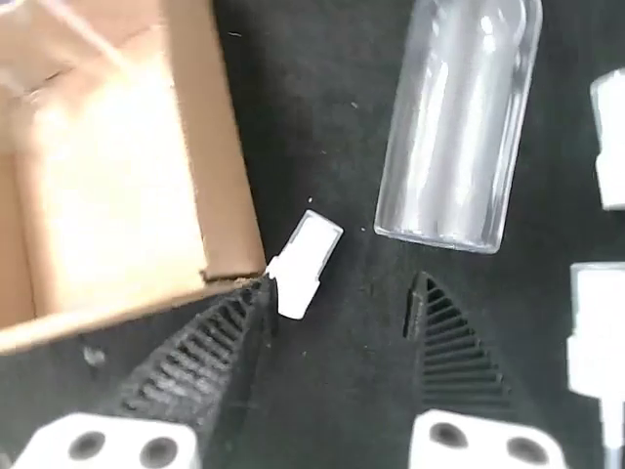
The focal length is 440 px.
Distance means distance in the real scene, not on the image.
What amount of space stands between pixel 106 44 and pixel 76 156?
63 millimetres

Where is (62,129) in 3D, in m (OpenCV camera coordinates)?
(-0.139, -0.058, 0.253)

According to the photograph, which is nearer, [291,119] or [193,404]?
[193,404]

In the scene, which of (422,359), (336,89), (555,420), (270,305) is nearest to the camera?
(422,359)

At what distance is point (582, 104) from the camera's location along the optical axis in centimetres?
15.5

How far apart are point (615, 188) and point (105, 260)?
23.2cm

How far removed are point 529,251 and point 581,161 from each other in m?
0.04

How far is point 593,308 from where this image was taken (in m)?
0.14

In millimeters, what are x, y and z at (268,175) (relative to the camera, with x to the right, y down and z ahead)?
(-18, -25, 203)

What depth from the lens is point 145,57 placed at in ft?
0.76

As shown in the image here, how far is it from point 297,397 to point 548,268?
0.11 meters

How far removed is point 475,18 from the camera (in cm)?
15.3

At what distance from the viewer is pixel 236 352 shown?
101 millimetres

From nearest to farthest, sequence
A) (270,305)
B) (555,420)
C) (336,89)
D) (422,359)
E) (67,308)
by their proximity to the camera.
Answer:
(422,359)
(270,305)
(555,420)
(336,89)
(67,308)

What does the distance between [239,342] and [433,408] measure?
0.04m

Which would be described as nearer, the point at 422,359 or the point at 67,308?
the point at 422,359

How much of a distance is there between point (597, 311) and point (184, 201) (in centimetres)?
17.8

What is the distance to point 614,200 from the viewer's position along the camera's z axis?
0.481 feet

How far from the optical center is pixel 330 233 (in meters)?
0.18

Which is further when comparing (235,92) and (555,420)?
(235,92)

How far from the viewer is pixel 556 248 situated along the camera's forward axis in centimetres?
15.7

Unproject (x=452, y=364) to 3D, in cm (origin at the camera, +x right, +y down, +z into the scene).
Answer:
(3.2, 3.0, 9.8)

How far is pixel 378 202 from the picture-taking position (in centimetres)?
18.0
